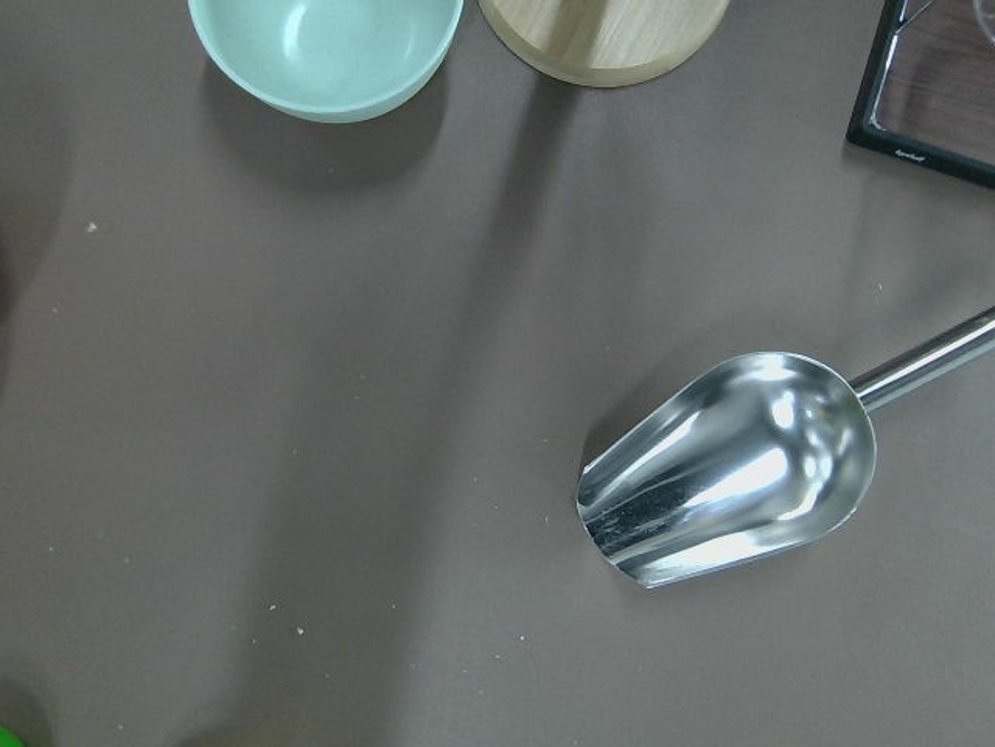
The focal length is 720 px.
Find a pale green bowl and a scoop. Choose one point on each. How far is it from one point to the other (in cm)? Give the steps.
Pale green bowl: at (327, 61), depth ≈ 39.3 cm
Scoop: at (751, 462), depth ≈ 36.6 cm
Difference in the image plane ≈ 31.0 cm
Depth difference = 39.3 - 36.6 = 2.7 cm
Straight-line distance = sqrt(difference in the image plane^2 + depth difference^2) = sqrt(31.0^2 + 2.7^2) = 31.1 cm
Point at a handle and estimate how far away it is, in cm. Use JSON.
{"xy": [969, 341], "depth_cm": 34.2}
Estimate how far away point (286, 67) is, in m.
0.39
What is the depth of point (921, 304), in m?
0.40
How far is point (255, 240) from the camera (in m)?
0.40
